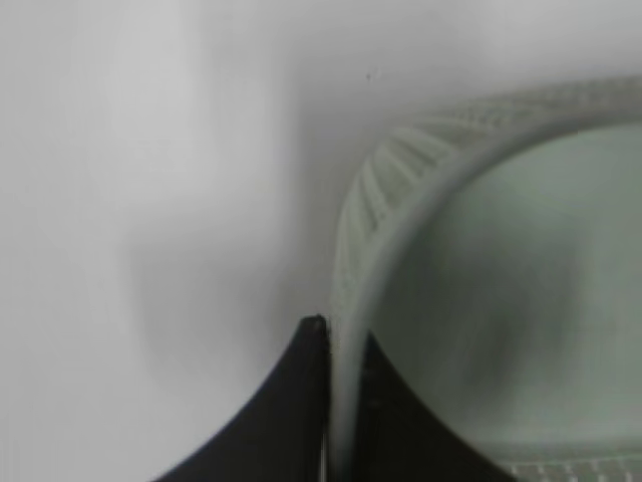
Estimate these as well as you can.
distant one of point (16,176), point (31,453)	point (31,453)
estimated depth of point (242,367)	0.179 meters
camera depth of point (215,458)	0.065 meters
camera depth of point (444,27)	0.144 meters
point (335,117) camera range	0.152 meters
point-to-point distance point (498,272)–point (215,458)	0.118 meters
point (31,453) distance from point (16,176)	0.110 meters
